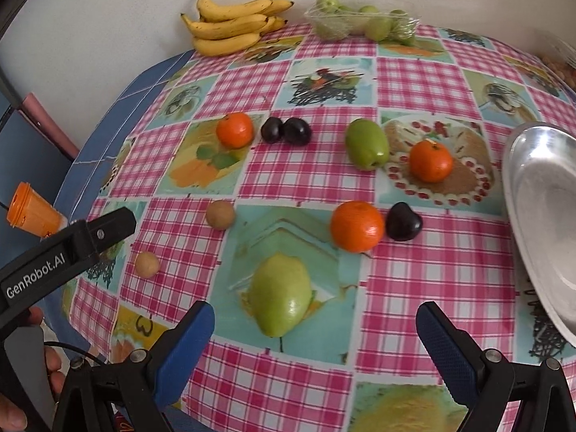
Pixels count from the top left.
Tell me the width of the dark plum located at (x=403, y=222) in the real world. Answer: Approx. 2.6 centimeters
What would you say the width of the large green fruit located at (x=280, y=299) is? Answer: Approx. 3.8 centimeters
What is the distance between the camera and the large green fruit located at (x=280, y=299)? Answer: Approx. 14.2 centimeters
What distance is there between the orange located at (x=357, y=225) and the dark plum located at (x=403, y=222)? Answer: Approx. 3.4 centimeters
